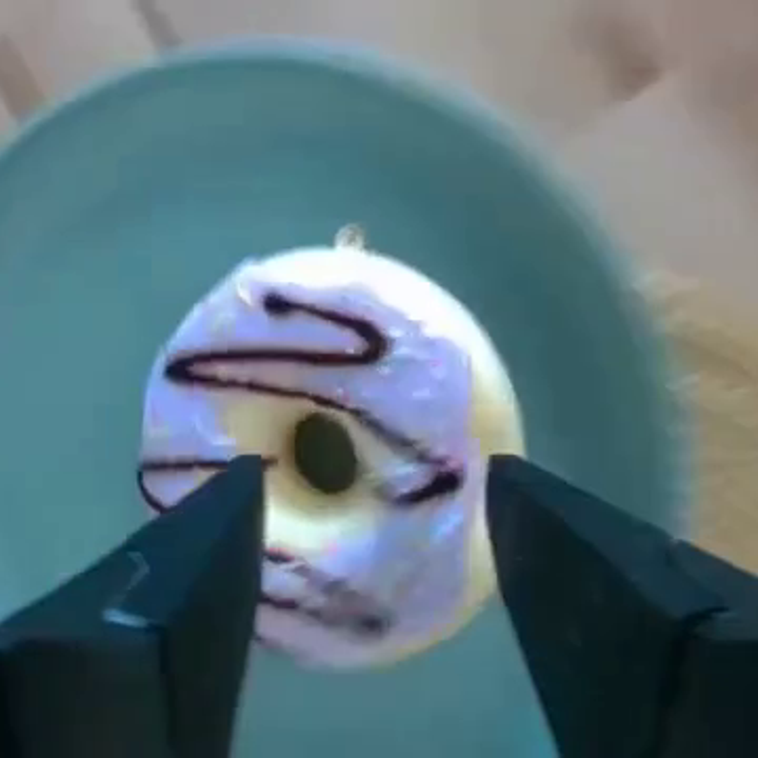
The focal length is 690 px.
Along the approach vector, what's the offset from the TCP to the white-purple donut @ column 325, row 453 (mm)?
14mm
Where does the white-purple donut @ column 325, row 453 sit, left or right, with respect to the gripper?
Left
